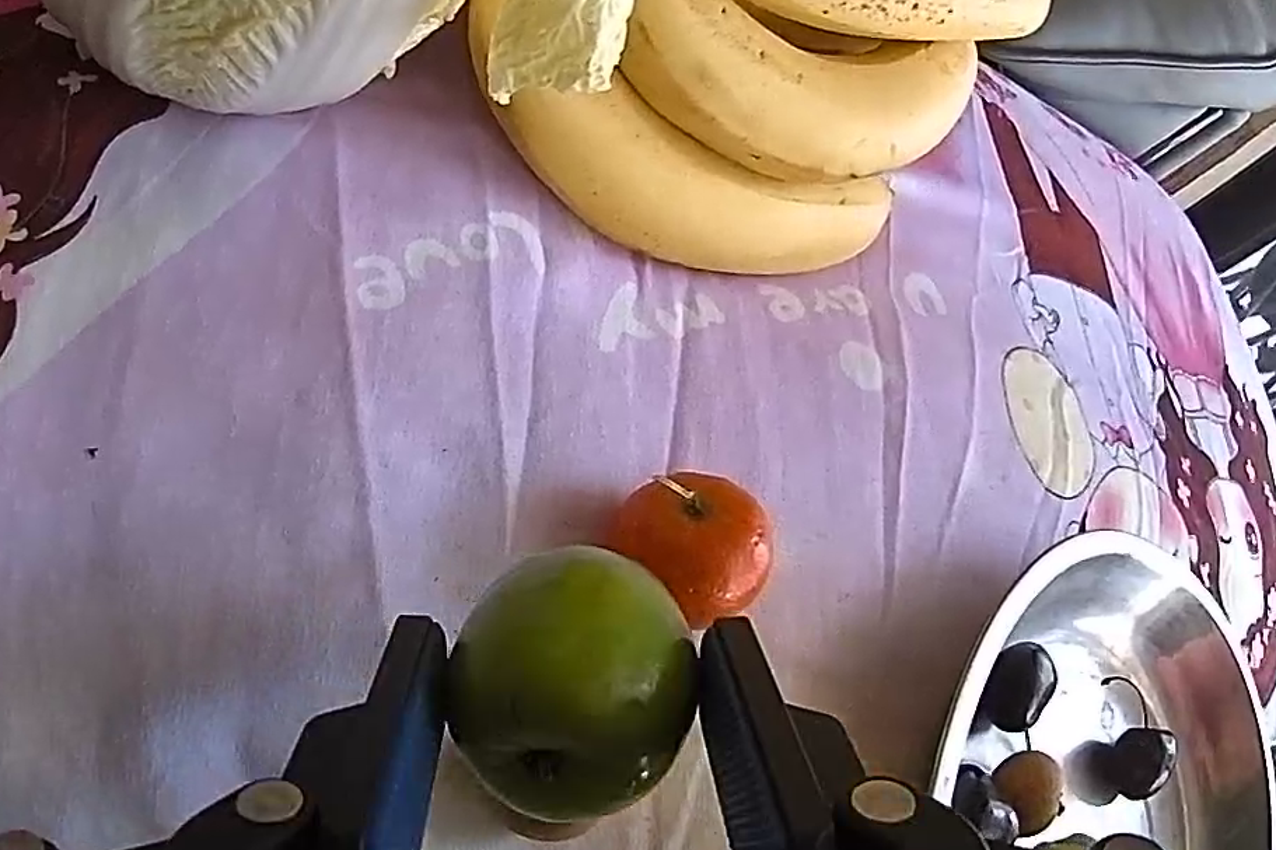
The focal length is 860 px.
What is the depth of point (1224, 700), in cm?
25.8
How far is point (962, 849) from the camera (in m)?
0.068
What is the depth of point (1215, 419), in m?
0.372
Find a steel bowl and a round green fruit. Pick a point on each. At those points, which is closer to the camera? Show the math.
Steel bowl: pixel (1132, 632), depth ≈ 26.3 cm
Round green fruit: pixel (572, 663), depth ≈ 10.7 cm
Depths: 10.7 < 26.3
Answer: round green fruit
